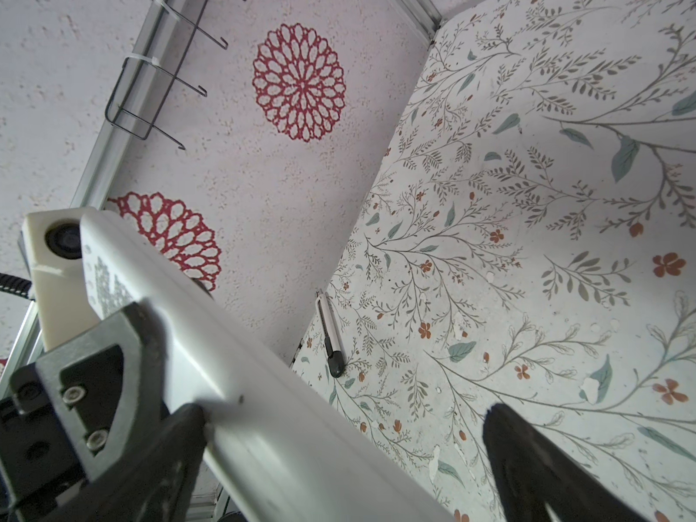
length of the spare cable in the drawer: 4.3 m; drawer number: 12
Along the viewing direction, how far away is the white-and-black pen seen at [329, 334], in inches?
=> 18.5 inches
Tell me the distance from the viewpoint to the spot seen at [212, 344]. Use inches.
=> 3.6 inches
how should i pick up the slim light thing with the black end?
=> grip it gently around the middle of its body and lift it straight up, in case one end is sharp.
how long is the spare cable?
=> 4.3 m
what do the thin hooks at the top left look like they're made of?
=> metal wire
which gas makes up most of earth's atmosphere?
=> nitrogen
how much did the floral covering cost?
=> can't tell from a photo
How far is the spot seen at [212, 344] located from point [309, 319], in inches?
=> 21.8 inches
